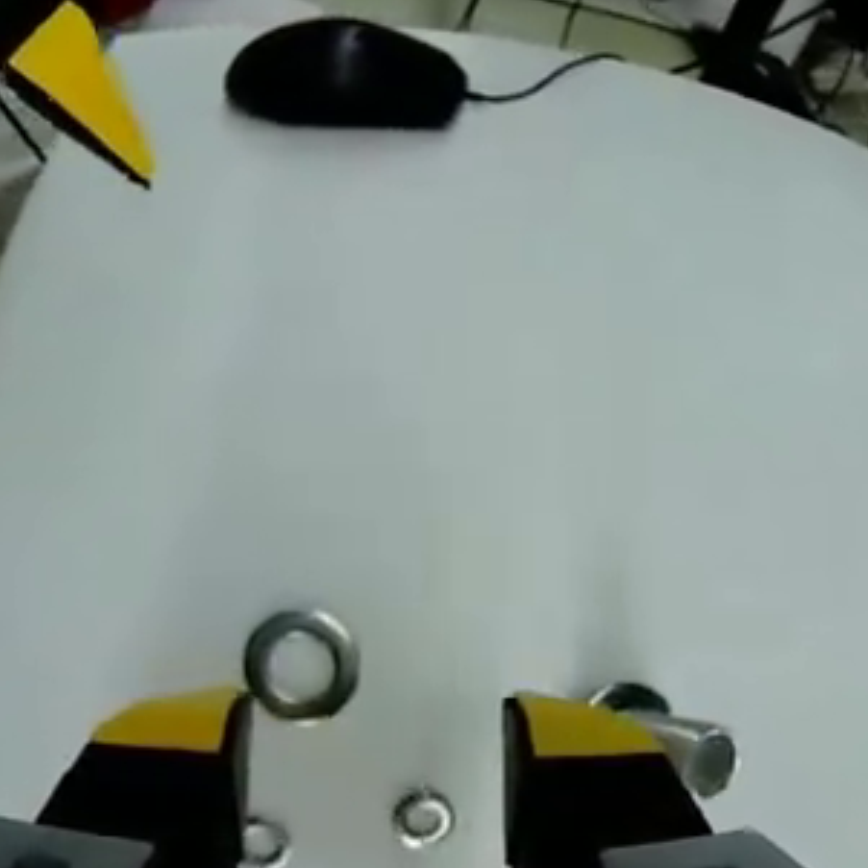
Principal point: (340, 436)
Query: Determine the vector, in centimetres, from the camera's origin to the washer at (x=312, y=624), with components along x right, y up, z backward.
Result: -1.2, -5.9, -18.3
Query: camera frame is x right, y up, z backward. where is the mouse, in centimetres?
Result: -1.1, 15.6, -23.1
